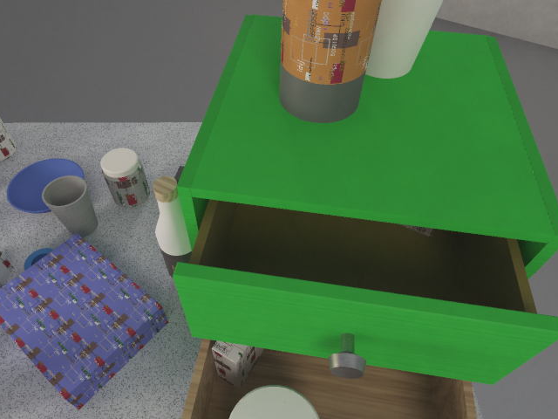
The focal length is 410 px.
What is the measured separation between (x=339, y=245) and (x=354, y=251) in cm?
1.6

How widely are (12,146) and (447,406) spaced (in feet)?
2.98

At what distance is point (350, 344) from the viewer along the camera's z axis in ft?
1.00

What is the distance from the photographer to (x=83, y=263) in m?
0.64

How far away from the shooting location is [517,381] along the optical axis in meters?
1.28

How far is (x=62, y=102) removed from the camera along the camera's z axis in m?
2.08

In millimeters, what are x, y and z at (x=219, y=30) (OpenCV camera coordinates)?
(-376, -1123, 2585)

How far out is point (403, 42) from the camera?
1.259ft

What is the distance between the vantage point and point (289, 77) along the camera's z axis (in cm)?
35.2

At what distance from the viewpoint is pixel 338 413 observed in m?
0.44

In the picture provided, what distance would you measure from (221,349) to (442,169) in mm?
257

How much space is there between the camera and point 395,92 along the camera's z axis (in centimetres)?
40.3

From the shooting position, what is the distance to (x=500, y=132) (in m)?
0.37

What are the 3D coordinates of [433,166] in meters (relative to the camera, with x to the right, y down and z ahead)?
(0.127, -0.035, 0.340)

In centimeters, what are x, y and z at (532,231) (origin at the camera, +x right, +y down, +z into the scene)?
(18.2, 1.6, 30.1)

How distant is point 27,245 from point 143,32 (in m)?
2.20
